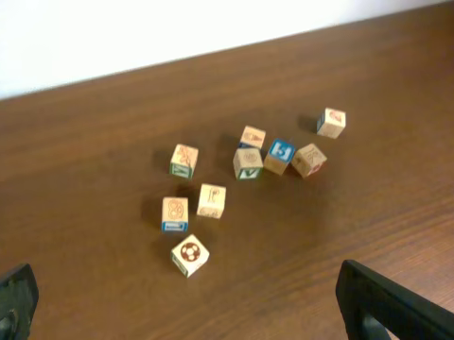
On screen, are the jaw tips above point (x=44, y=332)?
Yes.

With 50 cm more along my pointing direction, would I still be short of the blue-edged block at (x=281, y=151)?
No.

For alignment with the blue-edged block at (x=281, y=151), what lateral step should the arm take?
12.5 cm right.

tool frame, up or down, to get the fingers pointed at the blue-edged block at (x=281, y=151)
Down.

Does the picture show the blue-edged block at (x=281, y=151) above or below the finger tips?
Above.

